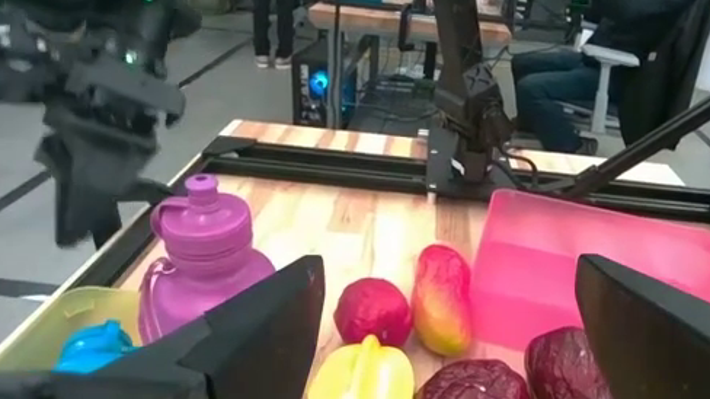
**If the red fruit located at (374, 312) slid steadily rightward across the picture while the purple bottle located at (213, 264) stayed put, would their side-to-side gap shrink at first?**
no

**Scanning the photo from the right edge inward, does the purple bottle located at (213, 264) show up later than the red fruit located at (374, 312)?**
yes

